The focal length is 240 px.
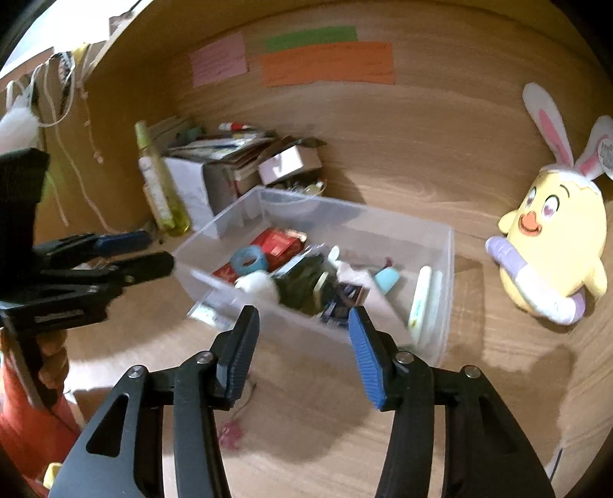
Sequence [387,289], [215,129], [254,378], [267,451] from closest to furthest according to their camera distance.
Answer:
[267,451], [254,378], [387,289], [215,129]

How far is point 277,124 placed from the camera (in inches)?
14.02

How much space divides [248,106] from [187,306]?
1.125 ft

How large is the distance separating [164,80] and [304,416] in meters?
0.644

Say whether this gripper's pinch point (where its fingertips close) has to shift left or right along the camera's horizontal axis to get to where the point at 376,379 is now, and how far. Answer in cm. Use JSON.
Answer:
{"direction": "right", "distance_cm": 2.4}

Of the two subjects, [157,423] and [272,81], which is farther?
[272,81]

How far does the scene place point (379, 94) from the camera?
255 mm

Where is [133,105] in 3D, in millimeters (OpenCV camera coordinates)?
(-351, -309, 322)

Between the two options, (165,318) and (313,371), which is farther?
(165,318)

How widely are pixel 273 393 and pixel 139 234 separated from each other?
191mm

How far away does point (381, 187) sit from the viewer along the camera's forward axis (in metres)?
0.346

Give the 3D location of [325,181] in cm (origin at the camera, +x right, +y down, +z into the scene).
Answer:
(3.6, -11.3, 35.4)

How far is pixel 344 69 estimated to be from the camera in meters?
0.251

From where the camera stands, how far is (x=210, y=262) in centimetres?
26.7

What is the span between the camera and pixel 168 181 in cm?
33.5

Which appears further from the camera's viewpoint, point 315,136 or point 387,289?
point 315,136

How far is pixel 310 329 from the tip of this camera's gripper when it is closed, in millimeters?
29

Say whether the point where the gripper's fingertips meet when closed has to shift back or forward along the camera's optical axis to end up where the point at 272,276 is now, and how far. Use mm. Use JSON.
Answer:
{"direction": "forward", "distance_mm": 89}

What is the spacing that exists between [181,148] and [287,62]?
0.230 metres

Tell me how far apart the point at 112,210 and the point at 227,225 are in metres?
0.311

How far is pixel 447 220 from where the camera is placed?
317 millimetres

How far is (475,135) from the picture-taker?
0.220 metres

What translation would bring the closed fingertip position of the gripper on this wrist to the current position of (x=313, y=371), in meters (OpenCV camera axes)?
(0.009, 0.070, 0.067)

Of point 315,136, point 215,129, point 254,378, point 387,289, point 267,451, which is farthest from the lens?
point 215,129

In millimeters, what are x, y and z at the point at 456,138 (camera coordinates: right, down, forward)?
(207, -155, 239)

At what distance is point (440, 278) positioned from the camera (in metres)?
0.229

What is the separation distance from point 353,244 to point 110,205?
0.466 metres
